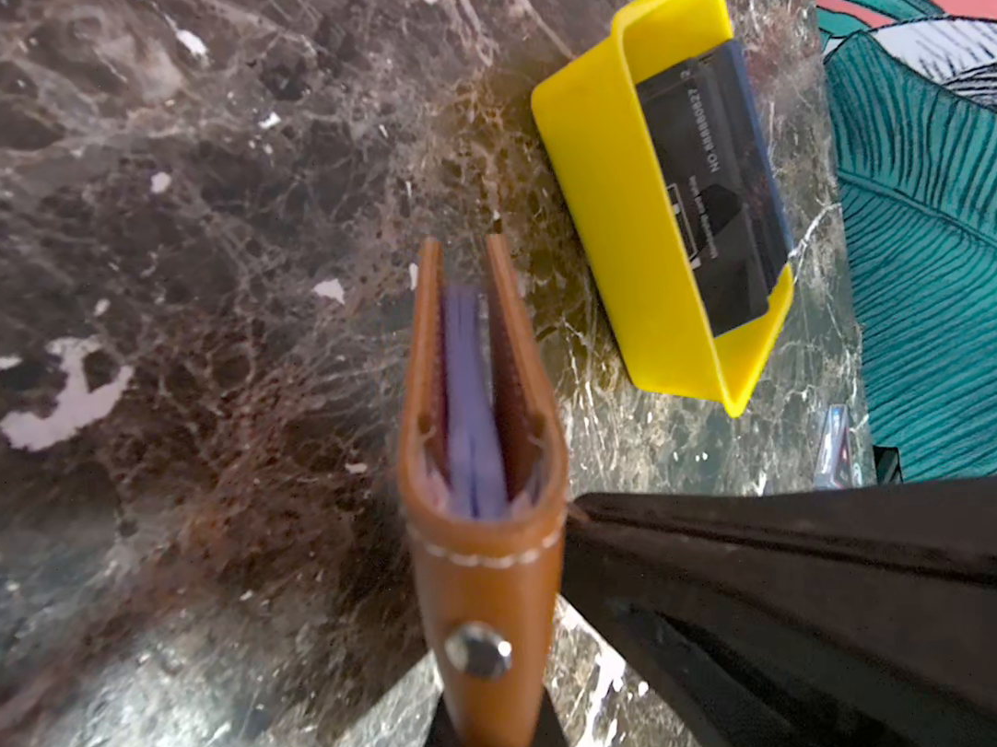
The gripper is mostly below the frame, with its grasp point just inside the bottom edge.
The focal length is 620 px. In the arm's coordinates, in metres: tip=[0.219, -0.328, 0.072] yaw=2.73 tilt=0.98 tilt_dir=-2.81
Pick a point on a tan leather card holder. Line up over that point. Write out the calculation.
Tan leather card holder: pixel (484, 575)
Spot straight below the gripper: (281, 642)
Error right in the image ≈ -0.029 m, ignoring height (the point only appears right of the landing spot because of the viewpoint)
Error up in the image ≈ 0.027 m
Image right, in the arm's axes = (cos(yaw), sin(yaw)) = (cos(2.73), sin(2.73)) = (-0.916, 0.400)
Image up, in the arm's axes = (-sin(yaw), cos(yaw)) = (-0.400, -0.916)
Move = error right · image right + error up · image up = -0.029 · (-0.916, 0.400) + 0.027 · (-0.400, -0.916) = (0.016, -0.036) m
Target = tip + move = (0.219, -0.328) + (0.016, -0.036) = (0.235, -0.364) m
Distance to move = √(0.016² + (-0.036)²) = 0.039 m
Already lined up (within 0.02 m)? 0.039 ≥ 0.02, so no
